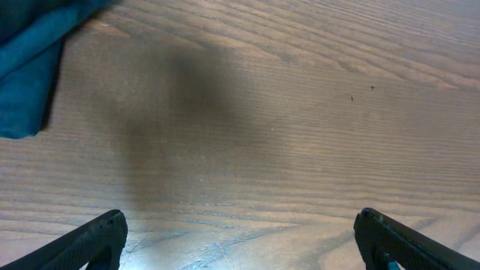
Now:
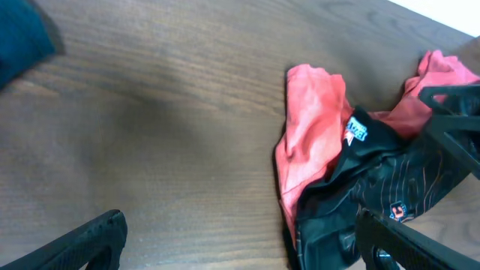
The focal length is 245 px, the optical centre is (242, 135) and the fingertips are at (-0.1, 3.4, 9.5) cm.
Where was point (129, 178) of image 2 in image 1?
[191, 122]
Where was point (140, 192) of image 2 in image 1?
[201, 135]
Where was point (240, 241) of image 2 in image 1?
[296, 194]
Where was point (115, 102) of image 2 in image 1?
[179, 46]
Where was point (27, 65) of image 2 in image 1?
[100, 6]
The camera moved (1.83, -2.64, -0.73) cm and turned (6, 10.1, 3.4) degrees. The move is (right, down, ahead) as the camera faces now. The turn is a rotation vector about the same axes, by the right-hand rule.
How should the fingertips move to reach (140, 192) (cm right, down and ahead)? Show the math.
In image 1: (201, 135)
Lens distortion: small
With the camera's turn undone = (201, 135) rotated by (-6, -10.1, -3.4) degrees = (155, 165)
Shift in y = 165 - 192 = -27 px
Pixels from centre = 165 - 135 = 30 px
Depth = (focal length * move down - pixels from centre * move ahead) / shift = (245 * (-2.64) - 30 * (-0.73)) / (-27) = (-646.8 - (-21.9)) / (-27) = -624.9 / (-27) = 23.1 cm
Right of the camera = (x - centre x) * depth / focal length = (140 - 242) * 23.1 / 245 = -9.6 cm
Down from the camera = (y - centre y) * depth / focal length = (192 - 135) * 23.1 / 245 = 5.4 cm
From the fingertips = (right, down, depth) - fingertips = (-9.6, 5.4, 23.1) - (-0.1, 3.4, 9.5) = (-9.5, 2.0, 13.6) cm
Would closing now pinch that exact spot? no
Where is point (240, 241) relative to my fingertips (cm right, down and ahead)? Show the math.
In image 1: (296, 194)
Lens distortion: small
With the camera's turn undone = (296, 194) rotated by (-6, -10.1, -3.4) degrees = (257, 218)
Shift in y = 218 - 241 = -23 px
Pixels from centre = 218 - 135 = 83 px
Depth = (focal length * move down - pixels from centre * move ahead) / shift = (245 * (-2.64) - 83 * (-0.73)) / (-23) = (-646.8 - (-60.59)) / (-23) = -586.21 / (-23) = 25.5 cm
Right of the camera = (x - centre x) * depth / focal length = (240 - 242) * 25.5 / 245 = -0.2 cm
Down from the camera = (y - centre y) * depth / focal length = (241 - 135) * 25.5 / 245 = 11.0 cm
From the fingertips = (right, down, depth) - fingertips = (-0.2, 11.0, 25.5) - (-0.1, 3.4, 9.5) = (-0.1, 7.6, 16.0) cm
Would closing now pinch that exact spot? no
